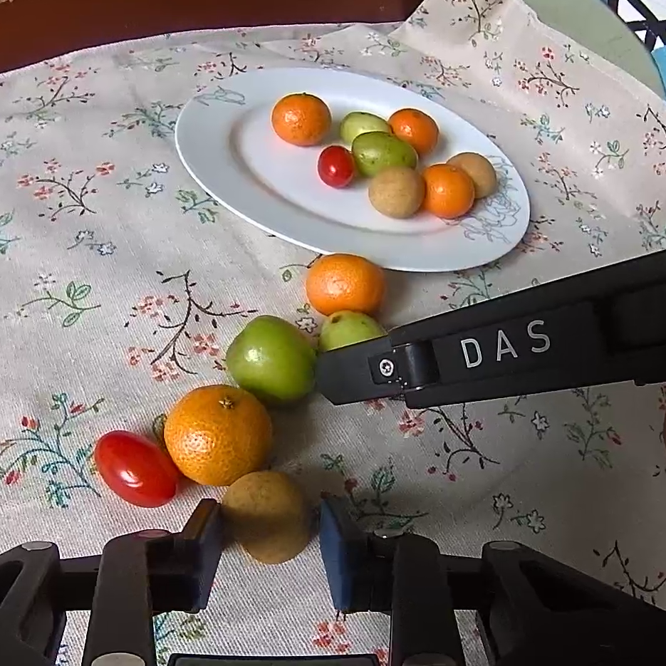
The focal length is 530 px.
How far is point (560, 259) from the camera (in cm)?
26.6
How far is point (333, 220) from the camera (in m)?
0.25
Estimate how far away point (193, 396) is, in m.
0.17
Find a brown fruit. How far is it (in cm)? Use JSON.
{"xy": [268, 516], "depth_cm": 15.2}
